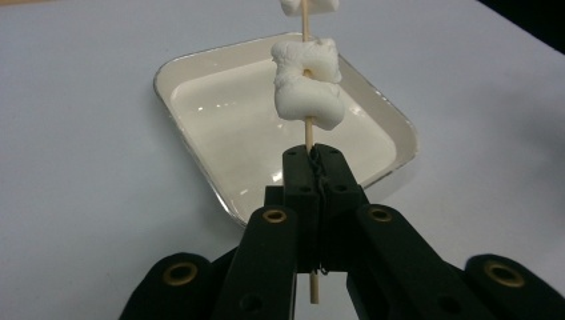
1. gripper aperture needed for the white marshmallow at (x=307, y=96) (centimetres)?
2.0 cm.
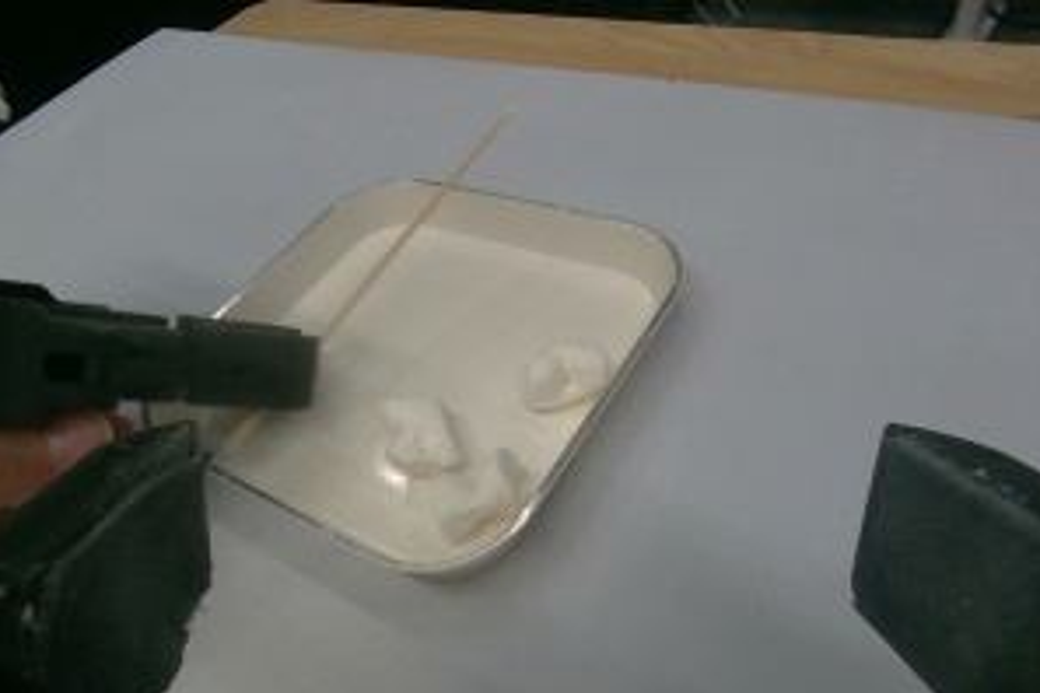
2. gripper aperture needed for the marshmallow at (x=565, y=376)?
[A] 1.4 cm
[B] 2.7 cm
B
